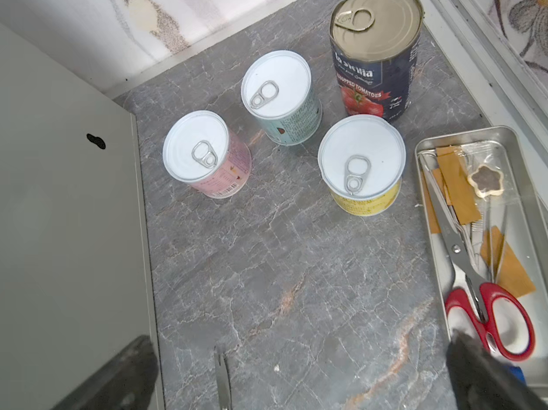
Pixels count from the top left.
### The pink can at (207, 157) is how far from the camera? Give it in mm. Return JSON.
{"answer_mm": 300}

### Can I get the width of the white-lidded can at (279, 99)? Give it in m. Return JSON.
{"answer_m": 0.07}

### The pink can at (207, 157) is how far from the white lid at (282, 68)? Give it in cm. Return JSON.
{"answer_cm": 12}

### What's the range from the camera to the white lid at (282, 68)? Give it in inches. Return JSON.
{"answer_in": 12}

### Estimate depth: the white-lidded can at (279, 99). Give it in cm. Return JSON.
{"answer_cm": 30}

